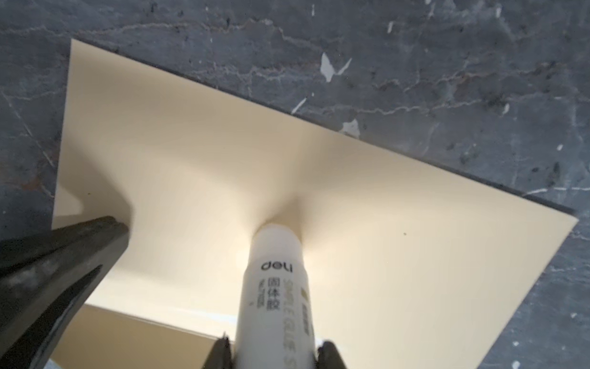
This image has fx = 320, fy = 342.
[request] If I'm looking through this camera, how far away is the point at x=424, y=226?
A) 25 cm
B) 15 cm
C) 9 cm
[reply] B) 15 cm
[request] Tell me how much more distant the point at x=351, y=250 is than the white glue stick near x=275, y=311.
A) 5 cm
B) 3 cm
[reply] A) 5 cm
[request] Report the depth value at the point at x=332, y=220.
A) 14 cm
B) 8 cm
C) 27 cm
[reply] A) 14 cm
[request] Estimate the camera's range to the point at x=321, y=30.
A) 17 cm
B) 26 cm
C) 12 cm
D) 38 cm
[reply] C) 12 cm
